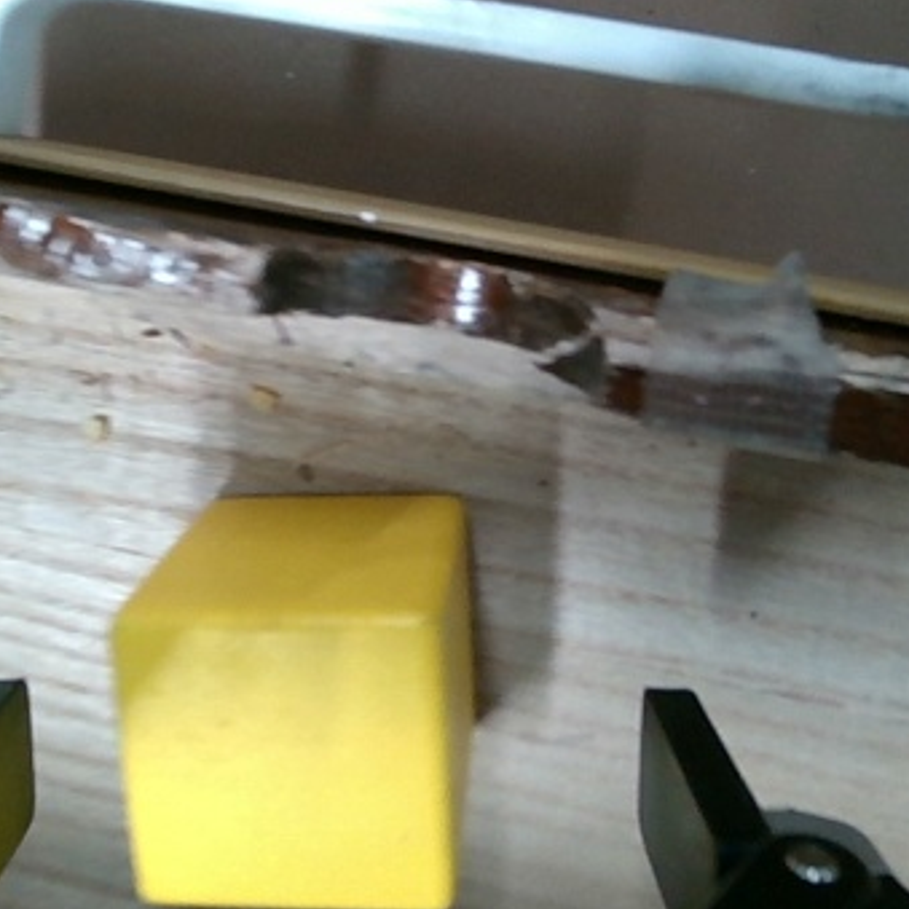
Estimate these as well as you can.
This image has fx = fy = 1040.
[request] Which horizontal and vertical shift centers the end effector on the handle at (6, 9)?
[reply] Translate 50 mm to the left and 108 mm up.
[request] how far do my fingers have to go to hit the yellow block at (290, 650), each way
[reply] 7 mm to the left, 17 mm up and 14 mm back from the fingertips.
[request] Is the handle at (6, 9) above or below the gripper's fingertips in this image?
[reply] The handle at (6, 9) appears above the gripper's fingertips in the image.
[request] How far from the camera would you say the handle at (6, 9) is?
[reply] The handle at (6, 9) sits about 153 mm away.
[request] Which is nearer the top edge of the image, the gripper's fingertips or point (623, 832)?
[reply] The gripper's fingertips are nearer the top of the image than point (623, 832).
